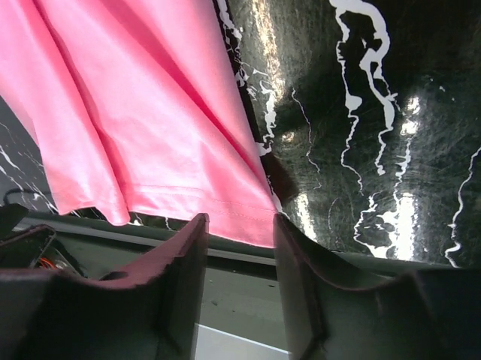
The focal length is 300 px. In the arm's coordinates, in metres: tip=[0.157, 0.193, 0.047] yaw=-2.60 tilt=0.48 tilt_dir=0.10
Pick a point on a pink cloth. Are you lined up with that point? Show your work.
Pink cloth: at (121, 88)
Spot straight below the gripper: (258, 192)
Gap right in the picture ≈ -0.090 m
Gap up in the picture ≈ 0.046 m
Picture right, in the arm's axes = (cos(yaw), sin(yaw)) = (cos(-2.60), sin(-2.60)) = (-0.857, -0.516)
Picture up, in the arm's axes = (-sin(yaw), cos(yaw)) = (0.516, -0.857)
Move = gap right × picture right + gap up × picture up = -0.090 × (-0.857, -0.516) + 0.046 × (0.516, -0.857) = (0.101, 0.007) m
Goal = tip + move = (0.157, 0.193) + (0.101, 0.007) = (0.258, 0.200) m
Length of the move = √(0.101² + 0.007²) = 0.101 m
Lined up (within 0.02 m)? 0.101 ≥ 0.02, so no
